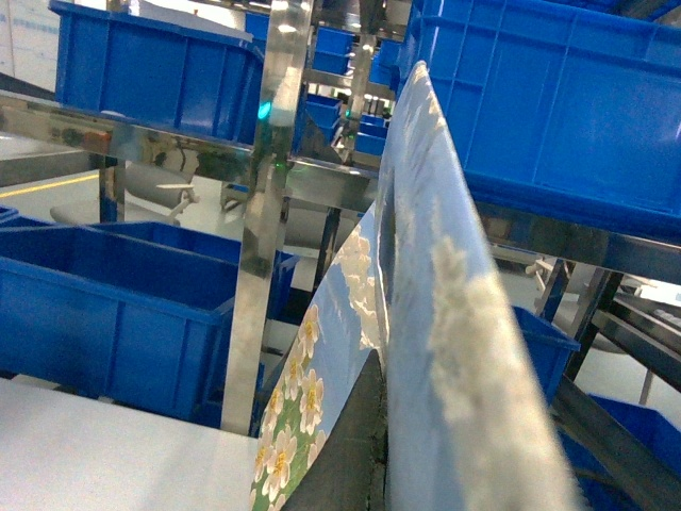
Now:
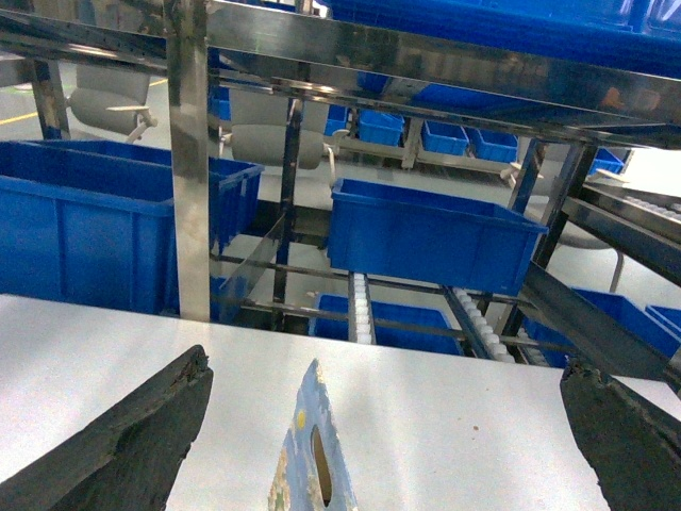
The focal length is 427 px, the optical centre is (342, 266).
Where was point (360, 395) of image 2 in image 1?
out of view
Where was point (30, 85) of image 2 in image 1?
[97, 171]
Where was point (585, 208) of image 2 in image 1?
[615, 323]
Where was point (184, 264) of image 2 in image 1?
[232, 379]
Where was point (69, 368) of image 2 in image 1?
[112, 481]
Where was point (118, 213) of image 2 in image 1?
[173, 318]
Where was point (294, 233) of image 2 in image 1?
hidden
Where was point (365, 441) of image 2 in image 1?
out of view
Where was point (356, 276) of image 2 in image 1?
hidden
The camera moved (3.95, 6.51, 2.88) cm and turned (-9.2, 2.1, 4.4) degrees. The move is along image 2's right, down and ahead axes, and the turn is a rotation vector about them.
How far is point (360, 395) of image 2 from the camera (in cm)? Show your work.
Same point in image 1: out of view, so can't triangulate
Depth ≈ 46.7 cm
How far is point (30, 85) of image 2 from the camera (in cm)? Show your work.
Same point in image 1: (97, 171)
Lens distortion: small
Corrected for the turn = (97, 171) rotated by (9.2, -2.1, -4.4) degrees = (53, 114)
Disparity in y = 114 - 85 = 29 px
Pixels from centre = 114 - 266 = -152 px
Depth = (focal length × move down - pixels from centre × move ahead) / disparity = (427 × 6.51 - (-152) × 2.88) / 29 = (2779.77 - (-437.76)) / 29 = 3217.53 / 29 = 110.9 cm
